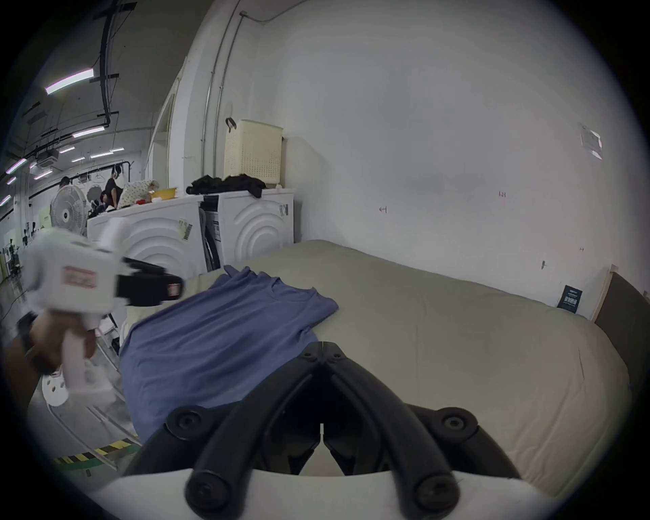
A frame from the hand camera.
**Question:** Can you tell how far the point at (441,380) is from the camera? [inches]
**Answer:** 12.1 inches

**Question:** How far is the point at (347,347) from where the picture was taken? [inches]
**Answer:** 16.6 inches

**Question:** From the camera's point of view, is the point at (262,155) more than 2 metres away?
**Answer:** no

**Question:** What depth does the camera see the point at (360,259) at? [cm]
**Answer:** 97.8 centimetres

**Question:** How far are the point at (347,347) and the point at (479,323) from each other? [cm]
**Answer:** 45.1 centimetres

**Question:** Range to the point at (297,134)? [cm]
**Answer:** 125.1 centimetres

